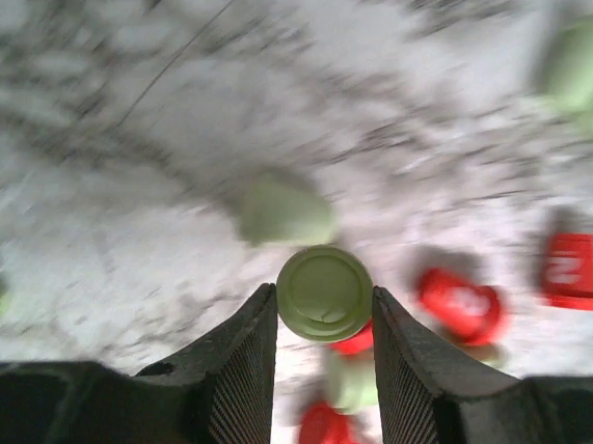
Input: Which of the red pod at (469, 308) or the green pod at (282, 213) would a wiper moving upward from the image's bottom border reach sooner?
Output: The red pod
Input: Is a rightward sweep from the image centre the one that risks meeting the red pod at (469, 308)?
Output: Yes
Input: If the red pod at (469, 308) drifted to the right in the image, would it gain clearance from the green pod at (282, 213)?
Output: Yes
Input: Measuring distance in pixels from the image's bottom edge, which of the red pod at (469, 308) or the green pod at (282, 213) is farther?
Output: The green pod
